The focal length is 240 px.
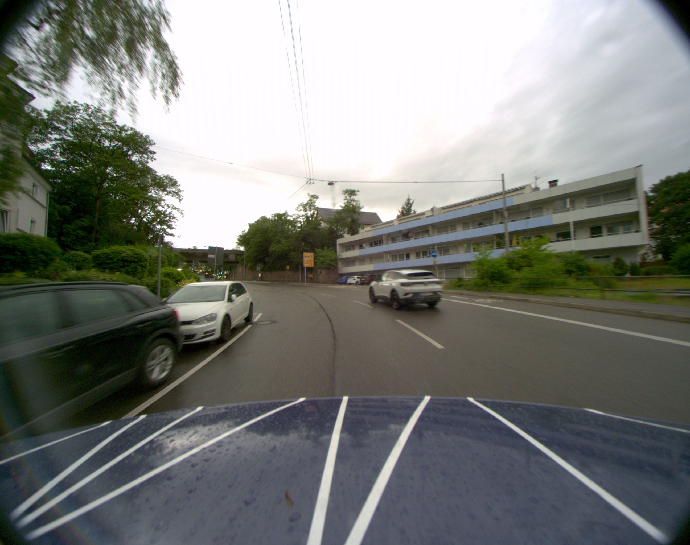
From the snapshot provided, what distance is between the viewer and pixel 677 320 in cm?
586

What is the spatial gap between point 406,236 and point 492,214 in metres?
13.6

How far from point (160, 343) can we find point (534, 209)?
33.0 meters

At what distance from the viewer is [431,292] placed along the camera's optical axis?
808cm

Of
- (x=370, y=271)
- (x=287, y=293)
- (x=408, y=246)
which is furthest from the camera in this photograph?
(x=370, y=271)

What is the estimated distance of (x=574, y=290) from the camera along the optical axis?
1066cm

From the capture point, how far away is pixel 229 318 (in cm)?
620

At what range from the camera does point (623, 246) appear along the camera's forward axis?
20295mm

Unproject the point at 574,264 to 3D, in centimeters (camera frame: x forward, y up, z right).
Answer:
(1789, 83, 1686)

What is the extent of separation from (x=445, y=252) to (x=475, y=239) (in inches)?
162

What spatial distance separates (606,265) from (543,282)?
14332 mm

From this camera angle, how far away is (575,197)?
77.4ft

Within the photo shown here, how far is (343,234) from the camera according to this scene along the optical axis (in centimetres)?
5408

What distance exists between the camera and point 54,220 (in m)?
22.1

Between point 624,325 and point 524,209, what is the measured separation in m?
25.2

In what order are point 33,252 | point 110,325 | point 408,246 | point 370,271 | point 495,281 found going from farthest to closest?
point 370,271
point 408,246
point 495,281
point 33,252
point 110,325

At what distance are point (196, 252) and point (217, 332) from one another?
248ft

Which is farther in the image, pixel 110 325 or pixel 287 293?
pixel 287 293

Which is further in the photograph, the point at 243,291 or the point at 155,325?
the point at 243,291

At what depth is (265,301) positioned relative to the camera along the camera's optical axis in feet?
51.6

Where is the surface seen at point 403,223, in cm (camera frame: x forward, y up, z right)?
(3555, 753, 844)

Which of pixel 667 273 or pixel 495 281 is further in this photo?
pixel 667 273

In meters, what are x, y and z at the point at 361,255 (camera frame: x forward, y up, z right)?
(41.89, 3.46, 2.60)
